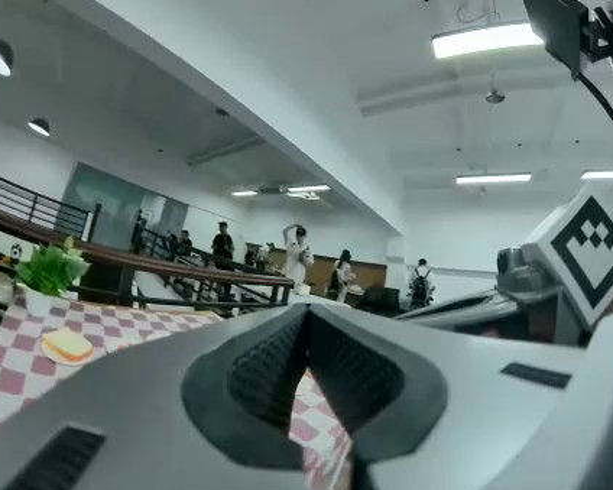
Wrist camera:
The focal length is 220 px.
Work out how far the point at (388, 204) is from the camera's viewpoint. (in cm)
389.7cm
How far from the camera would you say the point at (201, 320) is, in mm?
1106mm
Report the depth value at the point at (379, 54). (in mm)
1865mm
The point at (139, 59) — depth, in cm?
192.4cm
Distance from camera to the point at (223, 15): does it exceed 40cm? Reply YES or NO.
YES
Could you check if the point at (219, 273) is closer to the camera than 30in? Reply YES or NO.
NO
